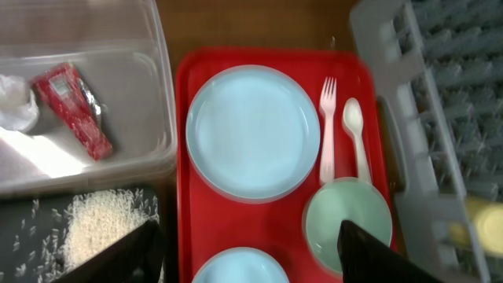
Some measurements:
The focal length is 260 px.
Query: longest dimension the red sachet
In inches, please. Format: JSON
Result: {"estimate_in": 5.5}
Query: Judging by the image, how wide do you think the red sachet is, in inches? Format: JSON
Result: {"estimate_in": 1.8}
